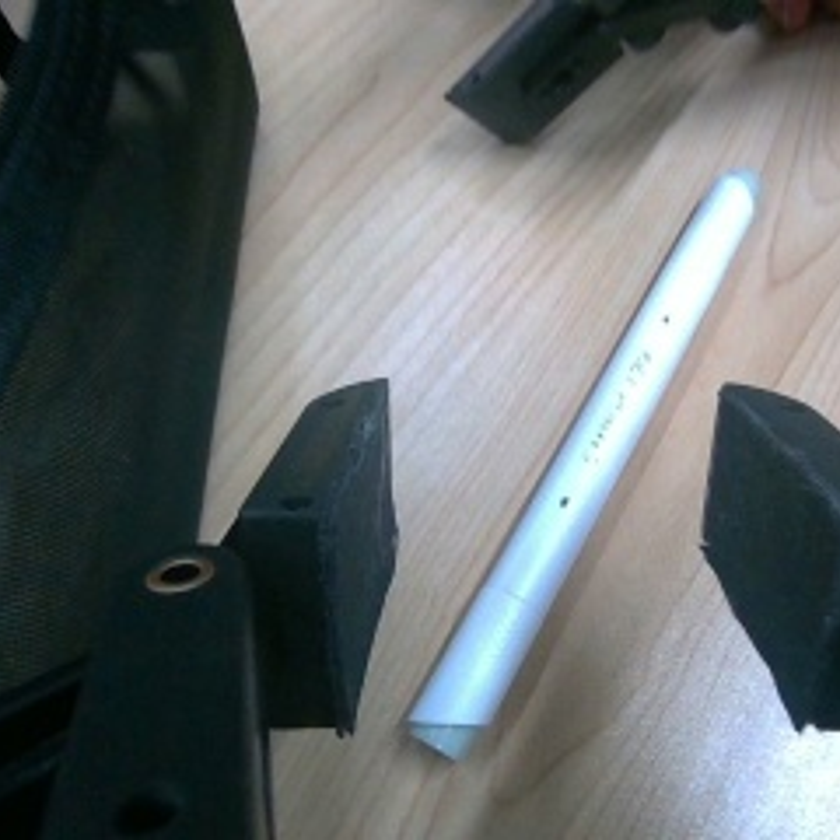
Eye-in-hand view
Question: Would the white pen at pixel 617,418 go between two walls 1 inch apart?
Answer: Yes

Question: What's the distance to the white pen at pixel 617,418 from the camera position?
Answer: About 0.152 meters

